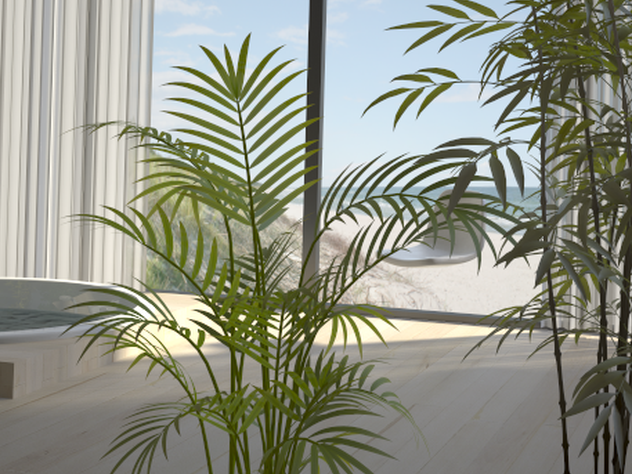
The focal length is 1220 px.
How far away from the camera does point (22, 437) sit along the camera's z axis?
12.8 feet

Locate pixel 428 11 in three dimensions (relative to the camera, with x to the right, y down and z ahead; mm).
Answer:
(1496, -3012, 16137)

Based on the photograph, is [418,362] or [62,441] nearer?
[62,441]

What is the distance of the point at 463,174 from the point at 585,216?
0.68 feet

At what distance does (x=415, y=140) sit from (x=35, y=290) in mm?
10659

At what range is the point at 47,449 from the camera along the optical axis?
379 cm

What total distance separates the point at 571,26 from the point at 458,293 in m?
14.5

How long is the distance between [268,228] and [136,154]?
9.89 metres

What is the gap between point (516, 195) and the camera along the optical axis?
16195 mm

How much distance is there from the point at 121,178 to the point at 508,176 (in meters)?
10.3

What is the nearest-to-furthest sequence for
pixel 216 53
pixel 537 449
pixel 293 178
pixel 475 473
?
pixel 293 178, pixel 475 473, pixel 537 449, pixel 216 53

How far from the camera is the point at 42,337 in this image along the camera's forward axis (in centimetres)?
479

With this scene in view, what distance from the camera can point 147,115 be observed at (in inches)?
256

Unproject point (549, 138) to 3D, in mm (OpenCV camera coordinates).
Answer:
(1108, -463, 5743)

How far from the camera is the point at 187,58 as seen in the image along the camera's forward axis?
15.9 m

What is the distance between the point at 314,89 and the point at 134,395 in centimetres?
228

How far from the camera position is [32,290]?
20.1 ft

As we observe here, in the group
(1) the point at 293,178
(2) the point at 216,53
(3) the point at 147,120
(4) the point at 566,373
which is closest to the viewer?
(1) the point at 293,178

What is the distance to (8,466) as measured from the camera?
3615mm

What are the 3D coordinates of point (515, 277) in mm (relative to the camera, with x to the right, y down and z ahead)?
(2650, 529, 16309)

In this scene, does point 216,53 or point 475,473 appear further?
point 216,53

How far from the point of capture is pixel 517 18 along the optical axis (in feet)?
52.4
